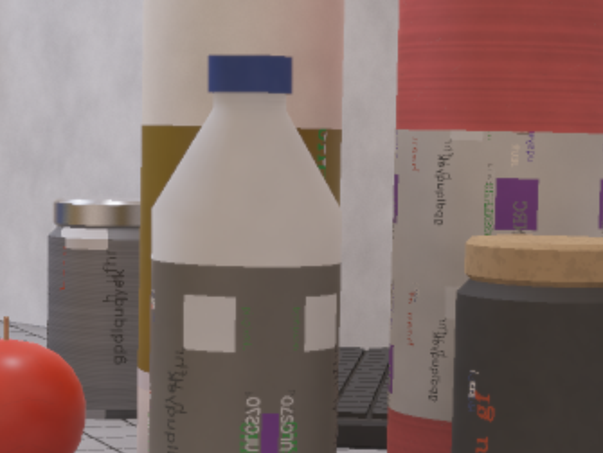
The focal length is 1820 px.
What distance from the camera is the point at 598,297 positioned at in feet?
2.080

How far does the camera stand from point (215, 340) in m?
0.620

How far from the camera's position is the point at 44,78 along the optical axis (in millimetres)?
1384

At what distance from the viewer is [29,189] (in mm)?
1401

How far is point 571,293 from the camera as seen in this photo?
63.3cm

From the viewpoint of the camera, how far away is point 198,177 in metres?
0.629

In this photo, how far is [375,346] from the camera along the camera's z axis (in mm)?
1325
